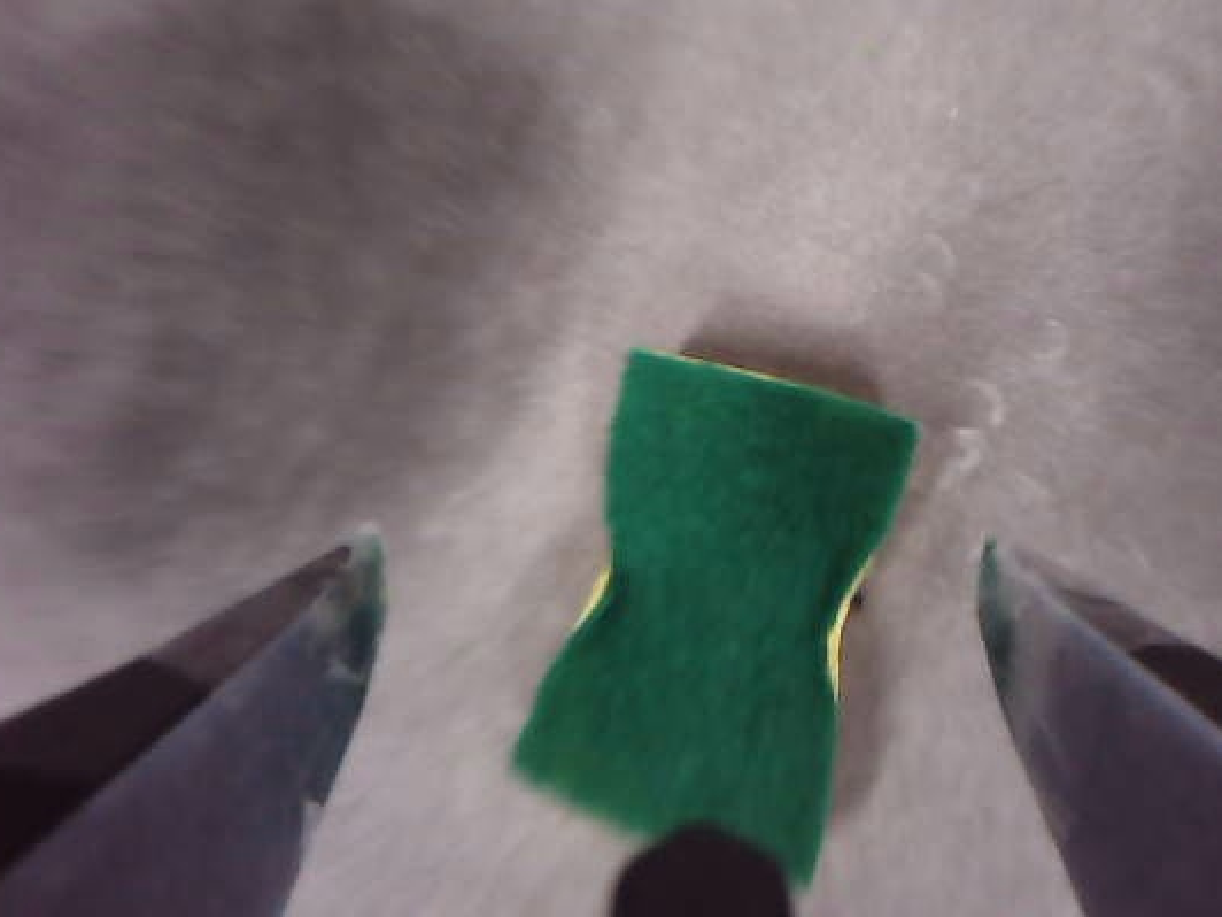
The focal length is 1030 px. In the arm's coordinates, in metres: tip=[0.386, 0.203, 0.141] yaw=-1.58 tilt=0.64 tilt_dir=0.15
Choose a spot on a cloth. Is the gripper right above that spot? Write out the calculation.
Cloth: at (724, 607)
Where the gripper would land: (728, 594)
Error right in the image: about -0.001 m
Error up in the image: about -0.003 m
Image right, in the arm's axes = (cos(yaw), sin(yaw)) = (cos(-1.58), sin(-1.58)) = (-0.009, -1.000)
Image up, in the arm's axes = (-sin(yaw), cos(yaw)) = (1.000, -0.009)
Move = error right * image right + error up * image up = -0.001 * (-0.009, -1.000) + (-0.003) * (1.000, -0.009) = (-0.003, 0.001) m
Goal = tip + move = (0.386, 0.203) + (-0.003, 0.001) = (0.383, 0.204) m
Distance to move = sqrt((-0.003)^2 + 0.001^2) = 0.003 m
Lined up (within 0.02 m)? 0.003 < 0.02, so yes
